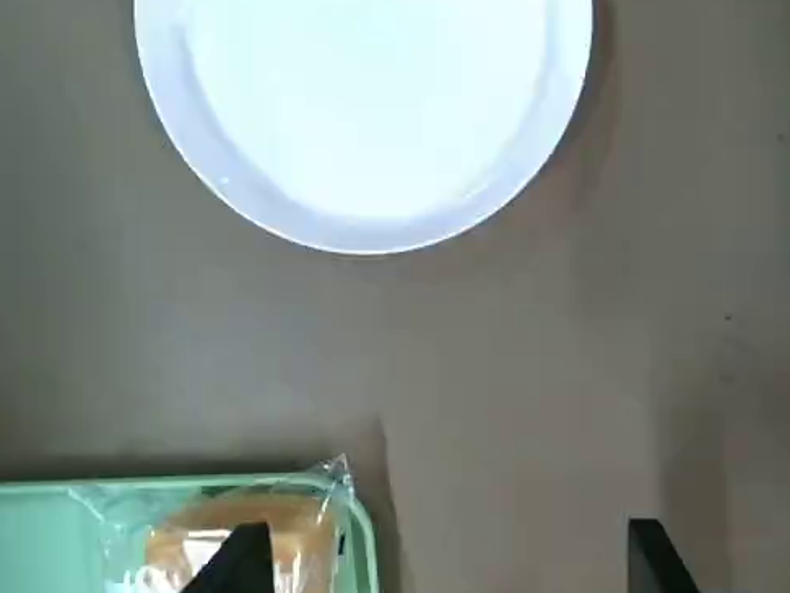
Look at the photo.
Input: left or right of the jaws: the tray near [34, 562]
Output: left
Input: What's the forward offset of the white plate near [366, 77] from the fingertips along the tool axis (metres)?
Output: approx. 0.132 m
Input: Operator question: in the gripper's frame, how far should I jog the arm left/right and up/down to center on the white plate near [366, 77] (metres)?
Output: 0.045 m left, 0.139 m up
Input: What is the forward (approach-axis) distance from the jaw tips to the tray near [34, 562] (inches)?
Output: approx. 5.7 in
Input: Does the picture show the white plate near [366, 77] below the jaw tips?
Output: no
